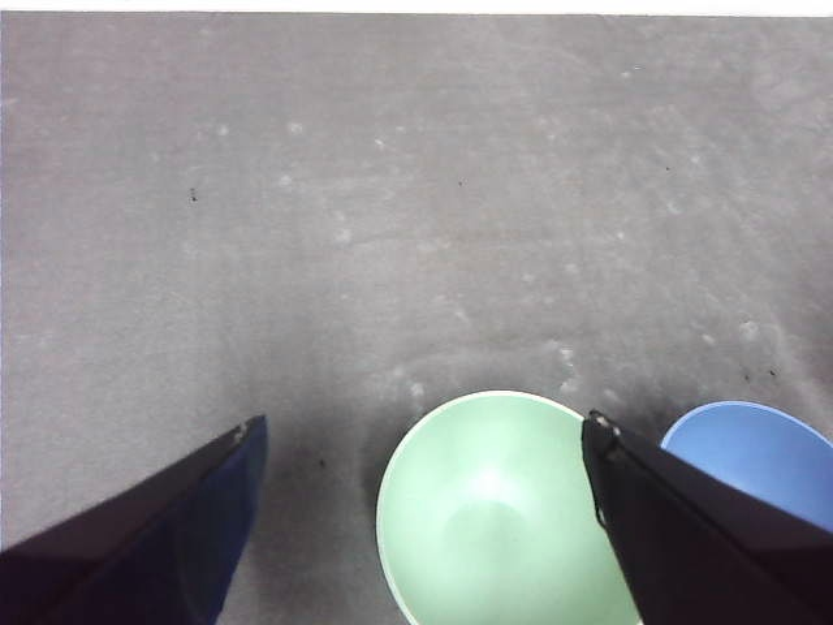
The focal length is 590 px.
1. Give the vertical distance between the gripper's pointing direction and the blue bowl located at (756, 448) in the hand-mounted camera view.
14.7 cm down
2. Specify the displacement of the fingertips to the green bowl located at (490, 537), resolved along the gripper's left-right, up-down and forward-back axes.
4.0 cm right, 18.9 cm down, 18.3 cm forward
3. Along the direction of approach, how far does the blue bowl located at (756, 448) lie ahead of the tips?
21.8 cm
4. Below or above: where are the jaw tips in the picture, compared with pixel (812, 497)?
above
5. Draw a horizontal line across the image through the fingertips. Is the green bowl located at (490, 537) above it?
no
